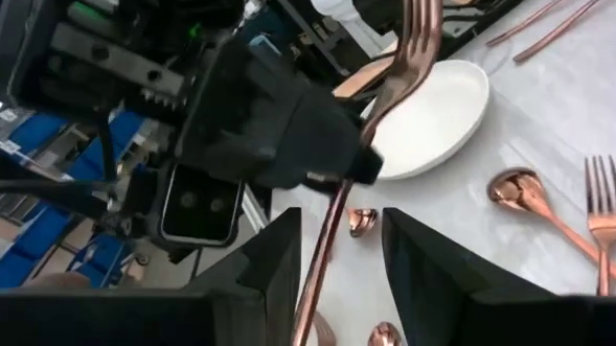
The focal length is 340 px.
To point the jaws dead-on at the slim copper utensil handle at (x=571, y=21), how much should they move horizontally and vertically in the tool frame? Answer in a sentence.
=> Aligning the claw with the slim copper utensil handle at (x=571, y=21) in the end effector's frame takes 285 millimetres to the right and 69 millimetres up.
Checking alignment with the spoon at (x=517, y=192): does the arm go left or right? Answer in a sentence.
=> Relative to my fingers, the spoon at (x=517, y=192) is on my right.
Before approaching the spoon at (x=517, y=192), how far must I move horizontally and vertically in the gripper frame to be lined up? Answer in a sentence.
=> To line the gripper up with the spoon at (x=517, y=192) in its own frame, it should move 168 millimetres to the right and 74 millimetres down.
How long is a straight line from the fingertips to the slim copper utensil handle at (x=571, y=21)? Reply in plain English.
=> Straight-line range from the fingertips to the slim copper utensil handle at (x=571, y=21): 431 millimetres.
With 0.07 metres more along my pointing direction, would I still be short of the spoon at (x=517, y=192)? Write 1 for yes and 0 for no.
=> 1
